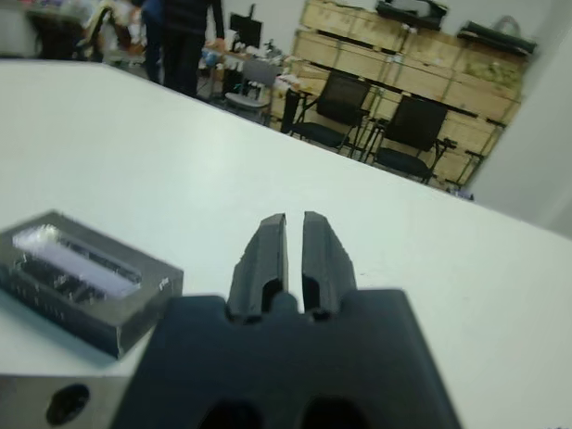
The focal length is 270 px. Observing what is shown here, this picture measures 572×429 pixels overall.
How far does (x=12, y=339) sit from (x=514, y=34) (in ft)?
11.938

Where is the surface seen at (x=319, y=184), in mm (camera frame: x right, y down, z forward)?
(54, -48, 446)

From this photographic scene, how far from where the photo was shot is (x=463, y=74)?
8.571ft

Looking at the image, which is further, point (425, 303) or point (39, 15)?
point (39, 15)

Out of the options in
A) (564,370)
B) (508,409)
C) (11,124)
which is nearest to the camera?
(508,409)

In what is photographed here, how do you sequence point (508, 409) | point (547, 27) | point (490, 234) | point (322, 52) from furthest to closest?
point (322, 52) > point (547, 27) > point (490, 234) > point (508, 409)

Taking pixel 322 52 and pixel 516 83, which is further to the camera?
pixel 322 52

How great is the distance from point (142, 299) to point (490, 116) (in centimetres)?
330.0

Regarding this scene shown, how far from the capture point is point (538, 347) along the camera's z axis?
0.231m

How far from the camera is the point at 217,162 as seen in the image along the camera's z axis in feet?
1.371

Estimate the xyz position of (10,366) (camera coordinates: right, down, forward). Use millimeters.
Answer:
(-138, 76, 131)

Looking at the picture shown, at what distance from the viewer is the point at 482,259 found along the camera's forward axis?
35.6cm

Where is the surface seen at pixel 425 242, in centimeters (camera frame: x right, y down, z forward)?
(18.6, 3.7, 36.0)

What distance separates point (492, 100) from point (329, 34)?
177.5cm

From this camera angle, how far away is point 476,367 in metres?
0.197

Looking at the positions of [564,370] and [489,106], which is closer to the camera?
[564,370]

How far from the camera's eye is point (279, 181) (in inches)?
16.45

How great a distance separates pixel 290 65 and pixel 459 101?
5.995 ft

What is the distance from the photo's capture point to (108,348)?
0.490ft

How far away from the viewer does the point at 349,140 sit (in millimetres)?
2866

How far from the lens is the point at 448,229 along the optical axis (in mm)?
417

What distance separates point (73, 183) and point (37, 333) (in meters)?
0.179

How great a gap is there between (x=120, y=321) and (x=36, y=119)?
39.9 cm
